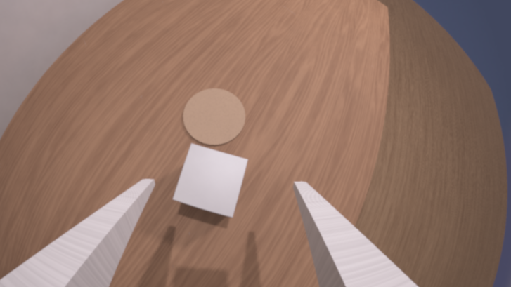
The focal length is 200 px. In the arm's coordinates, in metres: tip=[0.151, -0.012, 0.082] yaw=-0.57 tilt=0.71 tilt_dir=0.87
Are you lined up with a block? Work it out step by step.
Block: pixel (211, 180)
Going straight down, the gripper lands at: (220, 193)
Error right in the picture ~ -0.009 m
Error up in the picture ~ 0.012 m
Picture right, in the arm's axes = (cos(yaw), sin(yaw)) = (cos(-0.57), sin(-0.57)) = (0.842, -0.540)
Picture up, in the arm's axes = (-sin(yaw), cos(yaw)) = (0.540, 0.842)
Move = error right * picture right + error up * picture up = -0.009 * (0.842, -0.540) + 0.012 * (0.540, 0.842) = (-0.001, 0.015) m
New position = tip + move = (0.151, -0.012) + (-0.001, 0.015) = (0.150, 0.003) m
Length of the move = sqrt((-0.001)**2 + 0.015**2) = 0.015 m
Lined up (within 0.02 m)? 0.015 < 0.02, so yes
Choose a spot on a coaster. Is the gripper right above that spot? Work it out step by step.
Coaster: pixel (214, 116)
Going straight down, the gripper lands at: (220, 193)
Error right in the picture ~ -0.011 m
Error up in the picture ~ 0.107 m
Picture right, in the arm's axes = (cos(yaw), sin(yaw)) = (cos(-0.57), sin(-0.57)) = (0.842, -0.540)
Picture up, in the arm's axes = (-sin(yaw), cos(yaw)) = (0.540, 0.842)
Move = error right * picture right + error up * picture up = -0.011 * (0.842, -0.540) + 0.107 * (0.540, 0.842) = (0.049, 0.096) m
New position = tip + move = (0.151, -0.012) + (0.049, 0.096) = (0.200, 0.084) m
Length of the move = sqrt(0.049**2 + 0.096**2) = 0.108 m
Lined up (within 0.02 m)? 0.108 >= 0.02, so no
